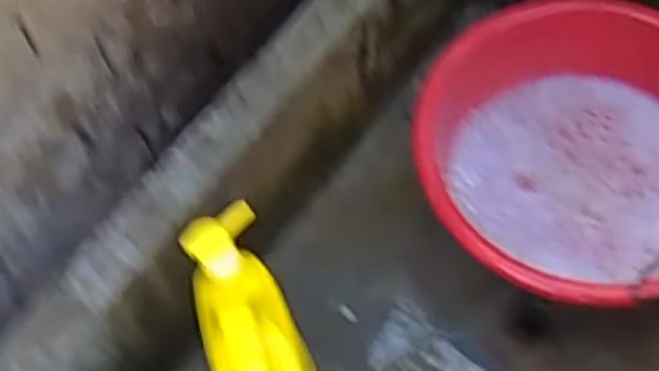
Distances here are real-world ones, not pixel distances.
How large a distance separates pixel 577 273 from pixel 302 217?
29.0cm

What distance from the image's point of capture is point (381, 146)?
952 mm

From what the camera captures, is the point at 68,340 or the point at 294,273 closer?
the point at 68,340

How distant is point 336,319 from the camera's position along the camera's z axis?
2.843ft

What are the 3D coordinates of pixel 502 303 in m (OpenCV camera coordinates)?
(0.177, 0.121, 0.865)

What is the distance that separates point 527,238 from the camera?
84.9 cm

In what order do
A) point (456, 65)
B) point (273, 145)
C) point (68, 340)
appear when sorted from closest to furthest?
point (68, 340), point (273, 145), point (456, 65)

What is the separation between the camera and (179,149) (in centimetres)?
72.9

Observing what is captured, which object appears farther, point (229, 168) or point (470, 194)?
point (470, 194)

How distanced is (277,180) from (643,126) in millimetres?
407

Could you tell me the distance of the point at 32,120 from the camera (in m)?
0.712

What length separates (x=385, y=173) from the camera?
3.080 ft

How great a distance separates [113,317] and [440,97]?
36.9cm

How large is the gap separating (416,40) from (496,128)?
138 mm

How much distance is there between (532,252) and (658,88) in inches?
9.79

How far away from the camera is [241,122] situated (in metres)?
0.734

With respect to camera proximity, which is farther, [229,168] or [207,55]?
[207,55]

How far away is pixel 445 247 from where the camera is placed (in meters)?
0.895

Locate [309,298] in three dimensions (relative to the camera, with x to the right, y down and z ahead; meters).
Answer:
(-0.019, 0.115, 0.873)

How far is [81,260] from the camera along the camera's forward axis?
67.9 centimetres

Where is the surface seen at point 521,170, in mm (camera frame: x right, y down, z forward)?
(202, -16, 888)

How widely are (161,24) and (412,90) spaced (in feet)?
1.076

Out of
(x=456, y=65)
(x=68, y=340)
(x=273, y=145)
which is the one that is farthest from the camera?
(x=456, y=65)
